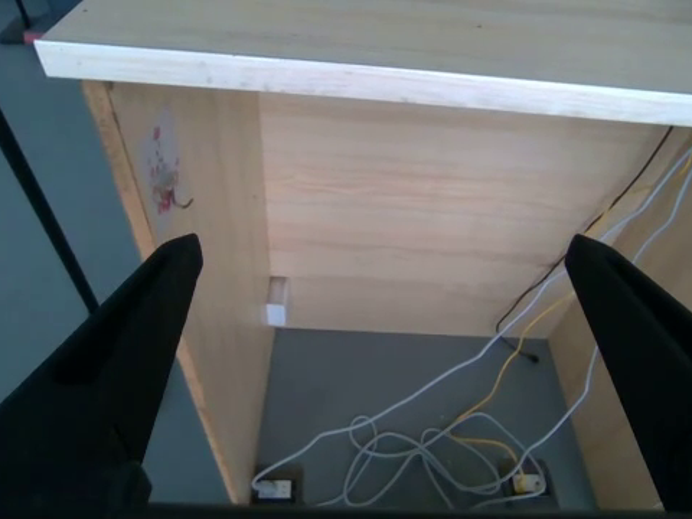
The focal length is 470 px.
Relative to the camera, the point at x=495, y=189 sits at a depth of 92 cm.
The point at x=139, y=142 has a depth from the camera of 32 cm.
Checking the point at x=459, y=64 against the point at x=404, y=191, the farther from the camera turns out to be the point at x=404, y=191.
The point at x=372, y=490 and the point at x=388, y=62 differ in depth, and the closer of them is the point at x=388, y=62.
The estimated depth of the point at x=382, y=48 from the camera is 25 cm.
Between the point at x=382, y=48 and the point at x=495, y=189, the distance is 72 cm.
